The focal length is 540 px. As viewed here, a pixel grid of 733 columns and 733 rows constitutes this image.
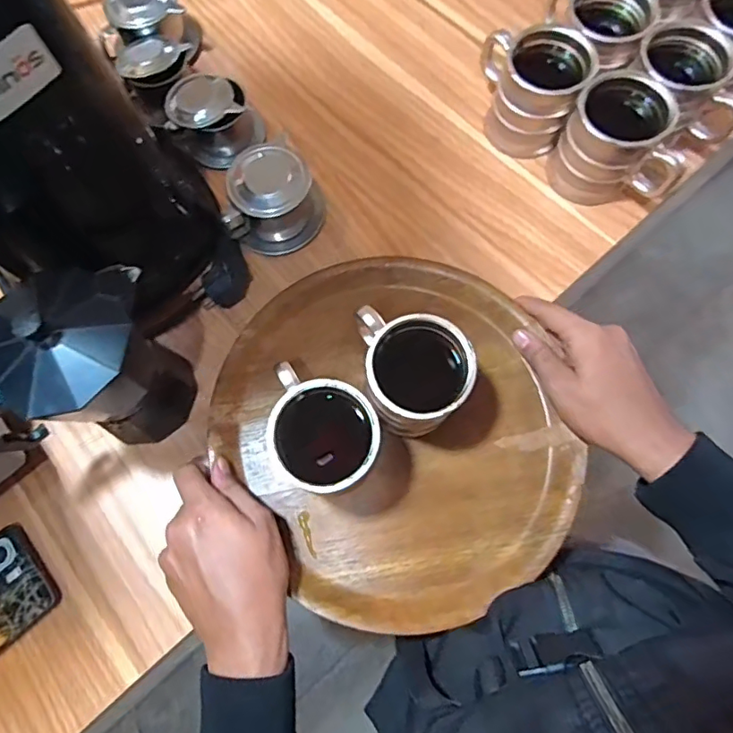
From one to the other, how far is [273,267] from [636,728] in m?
0.406

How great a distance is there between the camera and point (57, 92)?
33.6cm

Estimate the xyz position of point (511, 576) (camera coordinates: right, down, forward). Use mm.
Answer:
(105, 155, 418)

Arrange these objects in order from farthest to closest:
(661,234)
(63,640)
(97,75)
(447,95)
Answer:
(661,234)
(447,95)
(63,640)
(97,75)

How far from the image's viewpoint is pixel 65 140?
0.357 meters

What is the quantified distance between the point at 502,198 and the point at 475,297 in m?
0.117

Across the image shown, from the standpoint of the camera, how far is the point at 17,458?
404 millimetres

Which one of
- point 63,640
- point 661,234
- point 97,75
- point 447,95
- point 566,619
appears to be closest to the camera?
point 97,75

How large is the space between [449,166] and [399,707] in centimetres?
46.7

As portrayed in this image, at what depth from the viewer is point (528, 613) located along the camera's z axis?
0.380 metres

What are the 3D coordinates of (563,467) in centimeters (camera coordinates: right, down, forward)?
(15.3, 7.9, 44.3)

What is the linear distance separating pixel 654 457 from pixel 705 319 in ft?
4.683

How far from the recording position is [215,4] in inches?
22.78

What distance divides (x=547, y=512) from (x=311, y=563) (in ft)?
0.612

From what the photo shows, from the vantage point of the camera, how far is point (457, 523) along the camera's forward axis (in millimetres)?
431

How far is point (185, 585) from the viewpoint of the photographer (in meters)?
0.367

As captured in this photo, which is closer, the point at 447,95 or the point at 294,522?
the point at 294,522

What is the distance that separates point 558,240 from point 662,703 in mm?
378

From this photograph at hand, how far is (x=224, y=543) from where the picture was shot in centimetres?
37.0

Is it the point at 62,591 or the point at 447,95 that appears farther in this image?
the point at 447,95

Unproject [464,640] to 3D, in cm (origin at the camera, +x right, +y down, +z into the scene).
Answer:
(6.6, 19.1, 39.4)

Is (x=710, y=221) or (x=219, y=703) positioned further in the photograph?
(x=710, y=221)

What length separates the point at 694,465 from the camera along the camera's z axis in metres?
0.393
